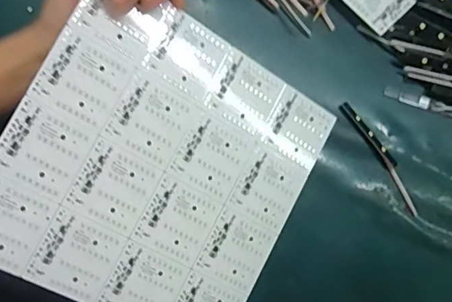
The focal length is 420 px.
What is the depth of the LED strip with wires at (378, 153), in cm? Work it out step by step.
Edges: (342, 103), (417, 212)
True size: about 11.2 cm
Size in pixels = sqrt((417 - 342)^2 + (212 - 103)^2) = 132 px
Depth = focal length * true size / size in pixels = 420 * 11.2 / 132 = 35.6 cm
